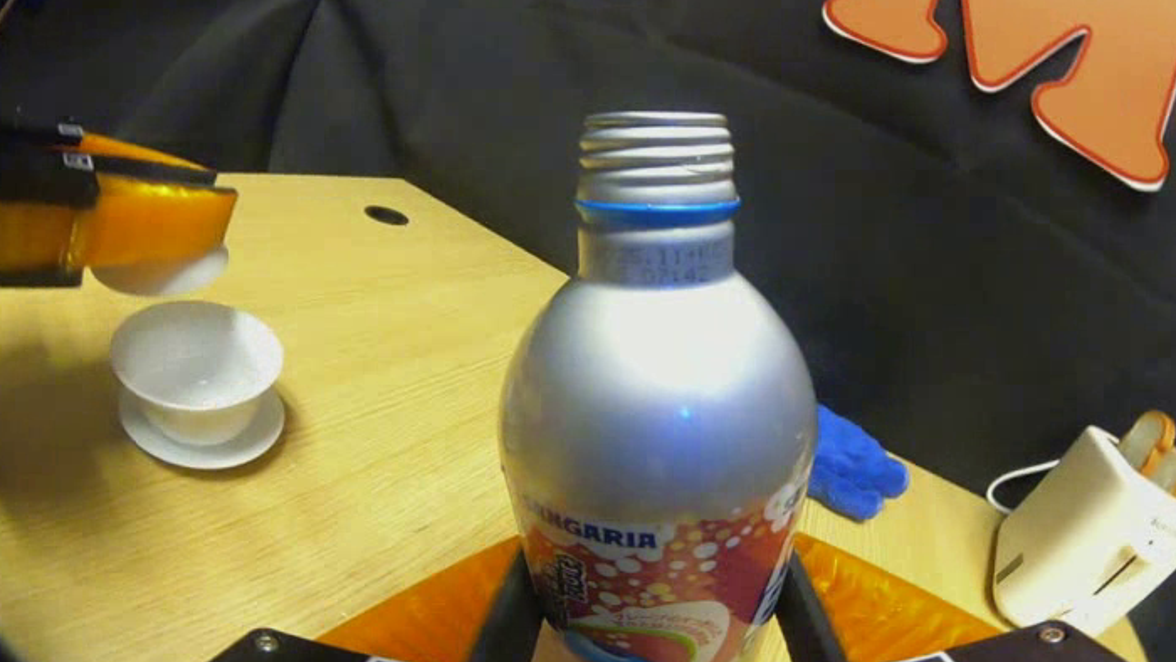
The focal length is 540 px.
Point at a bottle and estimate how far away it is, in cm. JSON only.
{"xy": [657, 414], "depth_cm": 8.0}
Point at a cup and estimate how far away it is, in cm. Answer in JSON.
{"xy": [187, 346], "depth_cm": 18.3}
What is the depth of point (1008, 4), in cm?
31.3
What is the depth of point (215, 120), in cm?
58.8
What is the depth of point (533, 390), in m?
0.088
